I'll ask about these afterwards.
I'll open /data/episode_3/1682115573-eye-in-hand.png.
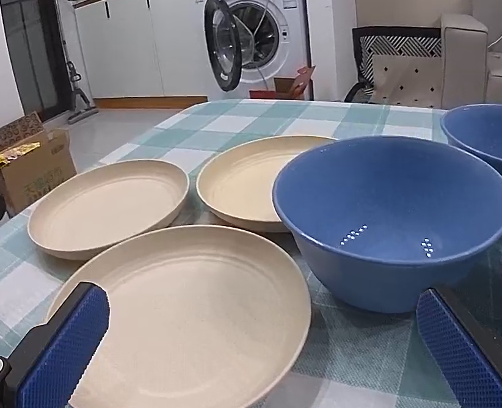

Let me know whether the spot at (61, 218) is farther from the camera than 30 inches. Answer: No
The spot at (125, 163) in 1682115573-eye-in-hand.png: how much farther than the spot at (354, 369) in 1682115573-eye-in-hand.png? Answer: 10.5 inches more distance.
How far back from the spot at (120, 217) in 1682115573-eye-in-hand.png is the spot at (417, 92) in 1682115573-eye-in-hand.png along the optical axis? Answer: The spot at (417, 92) in 1682115573-eye-in-hand.png is farther by 63.7 inches.
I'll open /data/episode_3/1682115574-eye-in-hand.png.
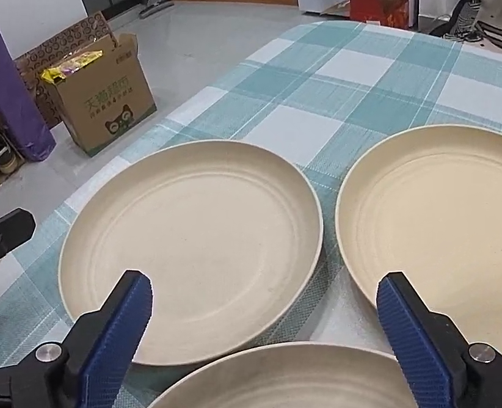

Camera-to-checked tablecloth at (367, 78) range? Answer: Close to 15.6 inches.
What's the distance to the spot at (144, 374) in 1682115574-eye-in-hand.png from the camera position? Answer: The camera is 8.4 inches from the spot at (144, 374) in 1682115574-eye-in-hand.png.
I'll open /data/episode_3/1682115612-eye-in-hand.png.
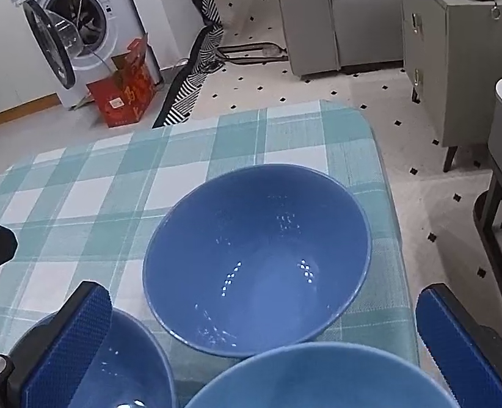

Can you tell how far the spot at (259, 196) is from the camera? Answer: 12.8 inches, roughly.
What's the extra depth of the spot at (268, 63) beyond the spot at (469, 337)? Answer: It's 60.8 inches farther away.
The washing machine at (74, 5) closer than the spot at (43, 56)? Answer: Yes
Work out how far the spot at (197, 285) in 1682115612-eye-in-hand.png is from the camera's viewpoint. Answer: Roughly 12.0 inches from the viewpoint.
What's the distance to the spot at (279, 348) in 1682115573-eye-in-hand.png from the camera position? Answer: Roughly 9.1 inches from the viewpoint.
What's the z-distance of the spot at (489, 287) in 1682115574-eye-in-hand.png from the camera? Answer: The spot at (489, 287) in 1682115574-eye-in-hand.png sits about 8.0 inches away.
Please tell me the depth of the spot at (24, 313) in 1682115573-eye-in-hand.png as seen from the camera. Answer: The spot at (24, 313) in 1682115573-eye-in-hand.png sits about 11.3 inches away.
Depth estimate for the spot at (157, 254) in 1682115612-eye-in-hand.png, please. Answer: About 11.4 inches from the camera.
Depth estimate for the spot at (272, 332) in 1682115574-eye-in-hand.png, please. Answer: Its depth is about 8.7 inches.
